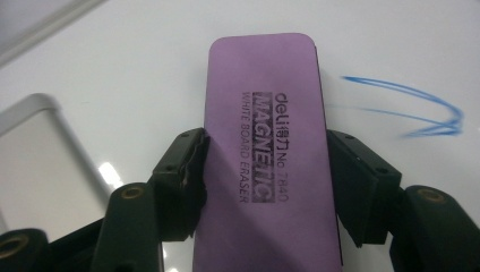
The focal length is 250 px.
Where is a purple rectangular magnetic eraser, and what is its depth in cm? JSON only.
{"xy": [267, 230], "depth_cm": 7.9}
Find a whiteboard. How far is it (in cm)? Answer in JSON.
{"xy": [120, 65], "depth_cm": 15.7}
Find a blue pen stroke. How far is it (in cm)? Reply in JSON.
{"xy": [448, 127], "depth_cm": 12.3}
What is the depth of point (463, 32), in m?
0.142
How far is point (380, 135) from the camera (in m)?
0.125
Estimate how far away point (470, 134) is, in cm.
12.1
